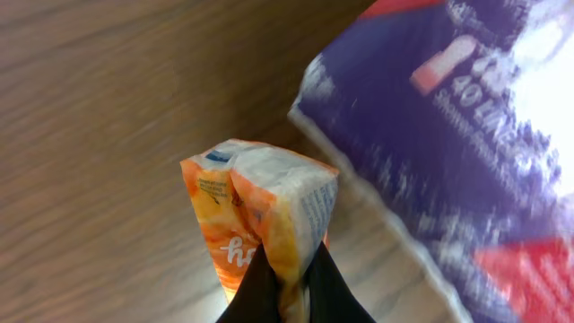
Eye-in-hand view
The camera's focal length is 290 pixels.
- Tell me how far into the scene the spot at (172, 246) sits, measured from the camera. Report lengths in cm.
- 14.3 cm
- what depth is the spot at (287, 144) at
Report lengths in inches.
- 5.4 in
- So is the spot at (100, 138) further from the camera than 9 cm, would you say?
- yes
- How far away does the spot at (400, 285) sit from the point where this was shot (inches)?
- 5.6 in
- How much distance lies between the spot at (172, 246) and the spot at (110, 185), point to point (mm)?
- 42 mm
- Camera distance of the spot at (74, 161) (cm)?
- 14.0 cm
